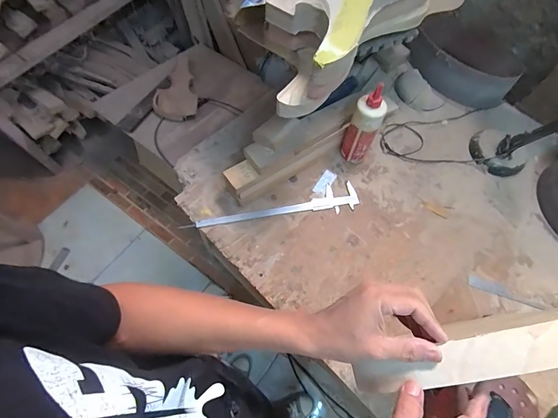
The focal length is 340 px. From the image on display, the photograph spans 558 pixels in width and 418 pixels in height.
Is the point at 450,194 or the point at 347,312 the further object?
the point at 450,194

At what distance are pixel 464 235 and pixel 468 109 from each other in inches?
15.96

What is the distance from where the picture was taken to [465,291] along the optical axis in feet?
2.386

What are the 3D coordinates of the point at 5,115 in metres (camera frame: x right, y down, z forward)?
(-0.996, -0.343, 1.240)

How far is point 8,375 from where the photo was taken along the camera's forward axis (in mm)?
198

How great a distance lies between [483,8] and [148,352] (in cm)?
117.2

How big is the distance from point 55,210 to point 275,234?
1.237m

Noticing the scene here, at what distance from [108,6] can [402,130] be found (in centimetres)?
123.5

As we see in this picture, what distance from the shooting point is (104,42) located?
1.507 meters

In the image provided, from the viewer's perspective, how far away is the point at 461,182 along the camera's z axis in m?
0.847

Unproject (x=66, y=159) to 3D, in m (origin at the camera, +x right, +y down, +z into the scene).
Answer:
(-0.988, -0.232, 1.578)

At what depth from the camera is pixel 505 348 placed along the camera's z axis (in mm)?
316

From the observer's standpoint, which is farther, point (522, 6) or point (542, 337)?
point (522, 6)

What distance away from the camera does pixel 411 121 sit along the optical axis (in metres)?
0.931

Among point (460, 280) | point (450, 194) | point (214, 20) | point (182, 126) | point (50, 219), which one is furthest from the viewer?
point (214, 20)

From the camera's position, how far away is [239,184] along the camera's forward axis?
74.1 centimetres

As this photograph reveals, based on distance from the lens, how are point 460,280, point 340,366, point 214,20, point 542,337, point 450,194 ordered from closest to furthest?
point 542,337
point 340,366
point 460,280
point 450,194
point 214,20

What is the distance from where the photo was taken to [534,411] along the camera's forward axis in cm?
63.3

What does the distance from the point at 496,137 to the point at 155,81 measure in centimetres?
129.9

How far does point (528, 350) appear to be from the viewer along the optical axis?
0.310 meters

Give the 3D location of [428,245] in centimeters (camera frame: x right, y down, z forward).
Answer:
(34.8, 8.5, 77.3)

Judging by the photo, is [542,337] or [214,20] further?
[214,20]

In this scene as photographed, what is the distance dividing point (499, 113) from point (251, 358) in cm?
119.1
